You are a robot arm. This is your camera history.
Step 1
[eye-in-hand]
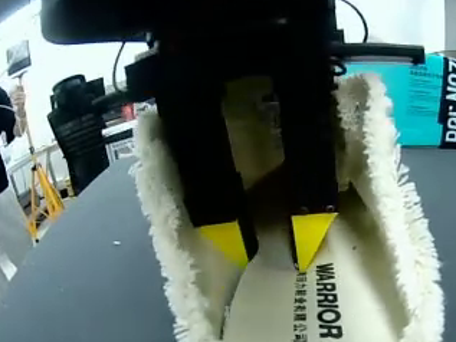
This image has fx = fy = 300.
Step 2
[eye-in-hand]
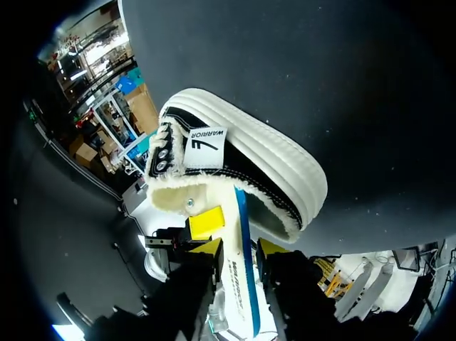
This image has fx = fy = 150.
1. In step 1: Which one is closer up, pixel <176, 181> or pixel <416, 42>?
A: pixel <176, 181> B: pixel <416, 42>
A
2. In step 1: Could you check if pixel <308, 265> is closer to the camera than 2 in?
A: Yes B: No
B
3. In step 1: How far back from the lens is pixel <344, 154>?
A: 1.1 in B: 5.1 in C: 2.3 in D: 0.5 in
B
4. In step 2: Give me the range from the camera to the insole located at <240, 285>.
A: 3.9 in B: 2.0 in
A
